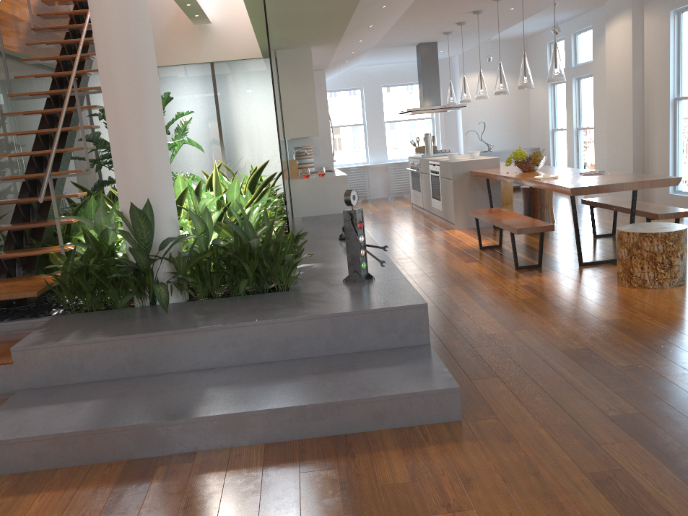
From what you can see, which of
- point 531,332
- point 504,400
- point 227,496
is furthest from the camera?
point 531,332

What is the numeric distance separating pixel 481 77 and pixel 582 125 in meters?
3.48

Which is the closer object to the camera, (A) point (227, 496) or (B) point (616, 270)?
(A) point (227, 496)

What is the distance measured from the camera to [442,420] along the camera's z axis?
2.76m

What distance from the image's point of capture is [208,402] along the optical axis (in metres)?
2.82

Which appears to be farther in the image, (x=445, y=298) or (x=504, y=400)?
(x=445, y=298)

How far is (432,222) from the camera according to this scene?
8.68m

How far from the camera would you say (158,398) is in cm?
292

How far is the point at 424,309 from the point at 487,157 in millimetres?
5106

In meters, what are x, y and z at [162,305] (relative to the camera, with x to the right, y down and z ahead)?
(-1.00, 0.26, 3.50)

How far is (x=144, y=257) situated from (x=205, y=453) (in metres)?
1.34

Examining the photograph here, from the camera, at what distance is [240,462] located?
2570 mm

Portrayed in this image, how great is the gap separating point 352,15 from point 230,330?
3441 millimetres

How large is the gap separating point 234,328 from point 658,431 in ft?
6.37

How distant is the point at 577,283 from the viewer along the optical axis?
15.9ft

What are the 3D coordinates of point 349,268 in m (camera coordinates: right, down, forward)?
(0.03, 0.07, 3.92)

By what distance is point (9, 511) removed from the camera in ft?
7.73

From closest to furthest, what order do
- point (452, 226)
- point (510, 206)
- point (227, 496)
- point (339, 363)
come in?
point (227, 496) < point (339, 363) < point (452, 226) < point (510, 206)

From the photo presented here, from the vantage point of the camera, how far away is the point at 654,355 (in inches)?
130

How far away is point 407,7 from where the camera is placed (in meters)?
6.75

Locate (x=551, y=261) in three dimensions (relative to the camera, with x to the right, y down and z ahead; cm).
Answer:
(183, 3, 567)

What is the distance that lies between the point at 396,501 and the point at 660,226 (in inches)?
133

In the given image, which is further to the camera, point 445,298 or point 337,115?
point 337,115
